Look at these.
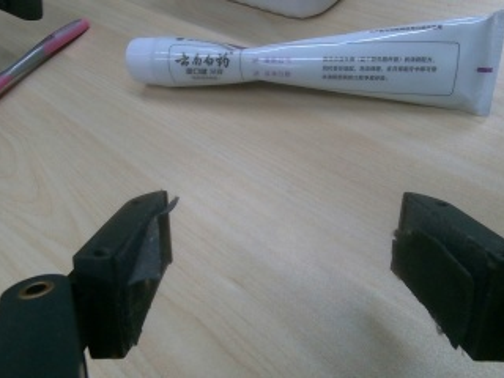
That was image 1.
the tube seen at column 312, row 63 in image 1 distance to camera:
6.8 in
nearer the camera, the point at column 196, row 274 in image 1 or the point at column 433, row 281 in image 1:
The point at column 433, row 281 in image 1
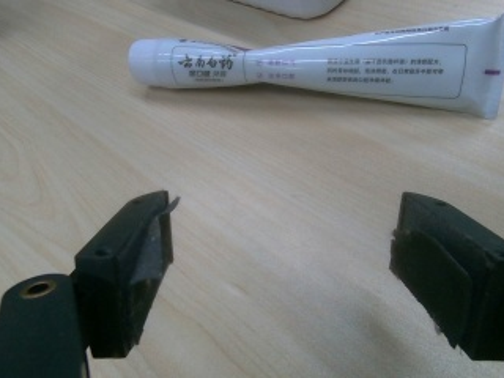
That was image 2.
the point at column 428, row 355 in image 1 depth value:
4.5 in
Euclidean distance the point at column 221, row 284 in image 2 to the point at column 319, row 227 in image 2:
1.9 in
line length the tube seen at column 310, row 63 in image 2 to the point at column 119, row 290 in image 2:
5.7 in
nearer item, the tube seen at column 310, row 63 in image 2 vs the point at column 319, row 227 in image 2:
The point at column 319, row 227 in image 2
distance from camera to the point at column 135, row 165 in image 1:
7.3 in
